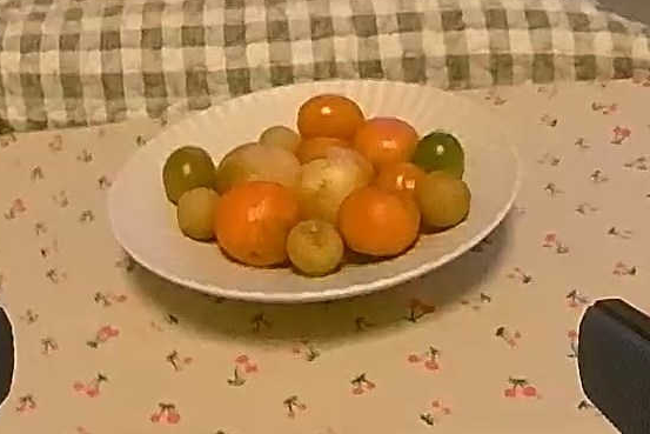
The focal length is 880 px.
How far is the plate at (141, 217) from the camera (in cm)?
43.6
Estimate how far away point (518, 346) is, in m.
0.367
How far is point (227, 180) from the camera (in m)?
0.442
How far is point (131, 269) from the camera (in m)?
0.452
